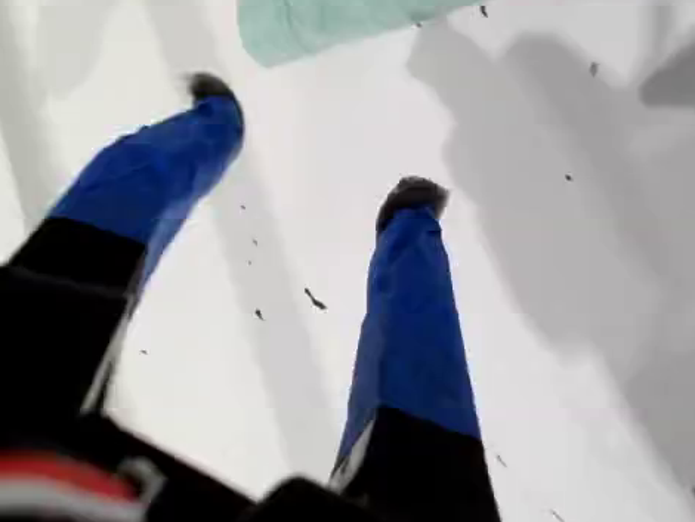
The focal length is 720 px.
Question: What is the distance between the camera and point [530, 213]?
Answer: Roughly 24.5 cm.

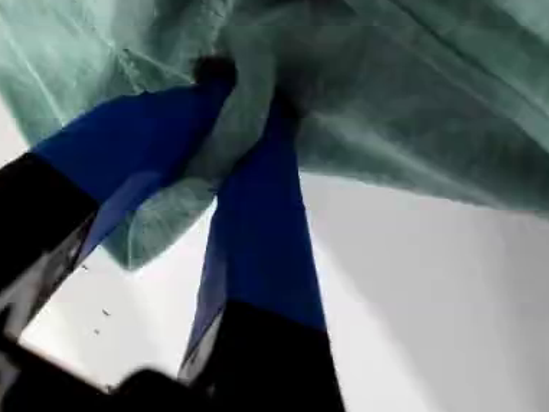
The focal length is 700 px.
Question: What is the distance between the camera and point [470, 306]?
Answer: Roughly 20.0 cm.

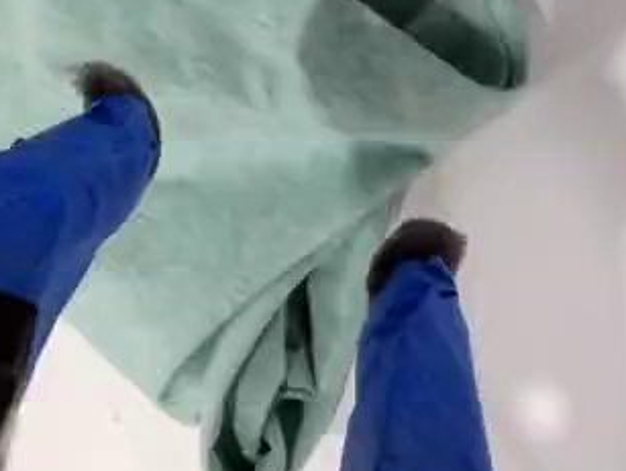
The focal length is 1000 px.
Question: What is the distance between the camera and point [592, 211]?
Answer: Roughly 28.1 cm.

